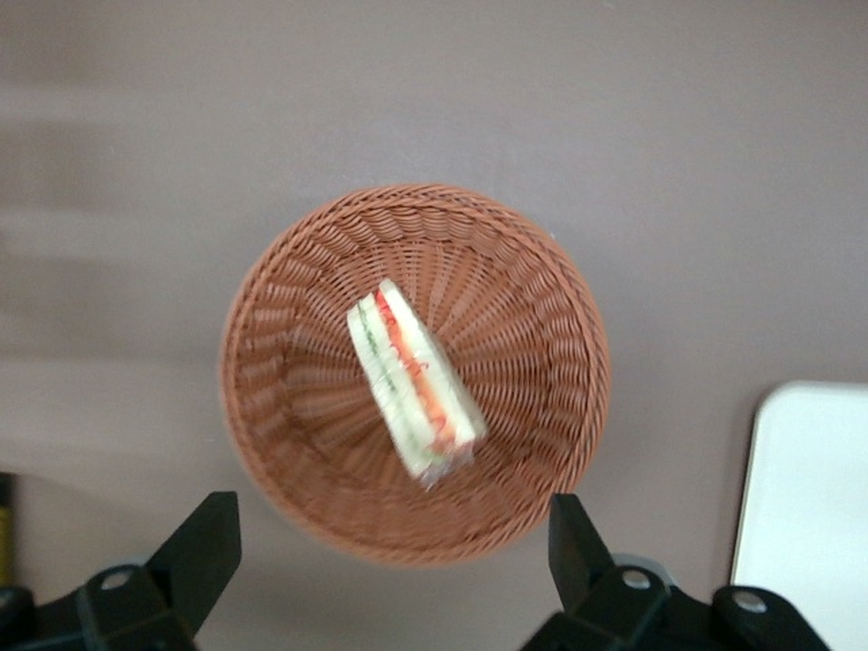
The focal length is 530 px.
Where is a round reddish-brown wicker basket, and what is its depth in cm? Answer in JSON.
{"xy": [541, 311], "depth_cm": 42.1}
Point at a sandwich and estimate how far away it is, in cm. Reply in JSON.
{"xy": [411, 388], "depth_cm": 34.4}
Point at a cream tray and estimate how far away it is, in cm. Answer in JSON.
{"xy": [809, 516], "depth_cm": 45.8}
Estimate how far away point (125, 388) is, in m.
0.45
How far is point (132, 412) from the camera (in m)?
0.46
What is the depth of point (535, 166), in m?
0.42
